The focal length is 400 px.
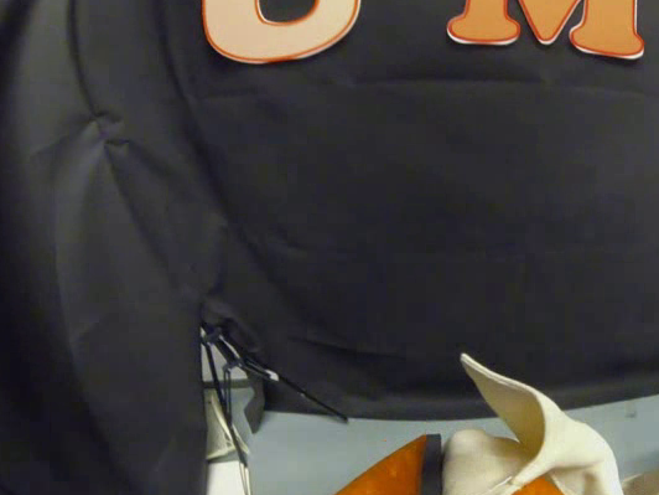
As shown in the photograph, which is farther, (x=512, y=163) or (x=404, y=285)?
(x=404, y=285)

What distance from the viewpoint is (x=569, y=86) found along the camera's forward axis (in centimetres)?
55.7

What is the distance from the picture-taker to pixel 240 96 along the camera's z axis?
0.69 m

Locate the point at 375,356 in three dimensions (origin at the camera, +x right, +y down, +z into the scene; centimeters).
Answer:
(11.7, 33.7, 103.9)

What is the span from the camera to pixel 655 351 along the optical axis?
88.0 cm

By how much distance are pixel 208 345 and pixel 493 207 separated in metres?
0.76

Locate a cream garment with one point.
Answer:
(558, 458)

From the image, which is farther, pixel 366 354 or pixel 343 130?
pixel 366 354

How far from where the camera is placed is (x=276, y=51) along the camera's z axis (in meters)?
0.59

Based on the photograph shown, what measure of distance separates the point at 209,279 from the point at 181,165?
308 millimetres

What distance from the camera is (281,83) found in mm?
666

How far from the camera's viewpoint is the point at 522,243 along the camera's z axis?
0.77 meters

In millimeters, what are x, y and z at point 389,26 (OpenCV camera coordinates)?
(70, -411, 555)

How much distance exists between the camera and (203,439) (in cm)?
89.7

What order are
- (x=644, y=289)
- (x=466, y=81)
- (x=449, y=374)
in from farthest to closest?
1. (x=449, y=374)
2. (x=644, y=289)
3. (x=466, y=81)

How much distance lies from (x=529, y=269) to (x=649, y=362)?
2.213 feet

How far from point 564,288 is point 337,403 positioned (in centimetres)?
78.1

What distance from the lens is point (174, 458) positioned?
0.79 metres
